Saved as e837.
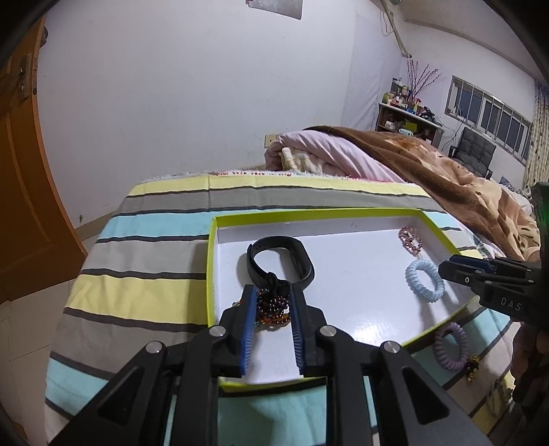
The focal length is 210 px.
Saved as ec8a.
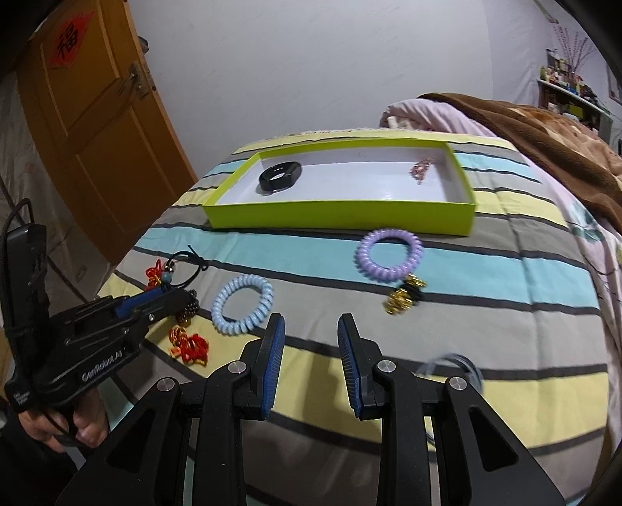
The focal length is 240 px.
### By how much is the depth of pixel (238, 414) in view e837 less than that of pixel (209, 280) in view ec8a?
115 millimeters

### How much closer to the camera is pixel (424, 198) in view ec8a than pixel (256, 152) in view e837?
1077 millimeters

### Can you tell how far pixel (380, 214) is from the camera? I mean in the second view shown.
roughly 187 millimeters

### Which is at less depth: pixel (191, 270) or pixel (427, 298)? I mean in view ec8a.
pixel (427, 298)

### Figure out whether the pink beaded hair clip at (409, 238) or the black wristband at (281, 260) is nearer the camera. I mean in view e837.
the black wristband

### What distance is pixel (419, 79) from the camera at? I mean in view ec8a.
roughly 963 millimeters

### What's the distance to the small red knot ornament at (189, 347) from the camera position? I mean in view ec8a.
roughly 154 millimeters

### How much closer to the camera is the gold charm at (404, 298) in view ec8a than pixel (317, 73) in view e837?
996 millimeters

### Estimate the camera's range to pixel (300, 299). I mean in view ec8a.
roughly 175 millimeters

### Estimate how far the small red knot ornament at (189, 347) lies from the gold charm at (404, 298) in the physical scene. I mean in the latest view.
roughly 157 millimeters

